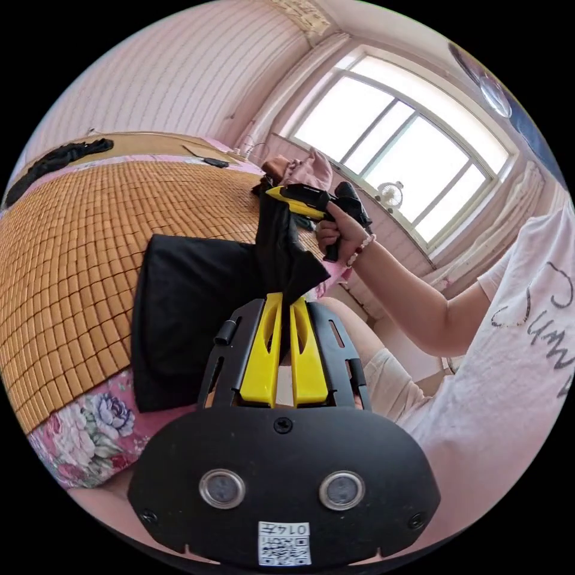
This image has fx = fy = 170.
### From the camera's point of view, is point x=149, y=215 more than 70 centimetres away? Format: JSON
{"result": false}

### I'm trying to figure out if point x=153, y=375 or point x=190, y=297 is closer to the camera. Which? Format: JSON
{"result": "point x=153, y=375"}

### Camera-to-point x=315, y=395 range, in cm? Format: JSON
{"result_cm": 6.2}

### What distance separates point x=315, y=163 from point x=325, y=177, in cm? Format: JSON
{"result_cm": 10.0}

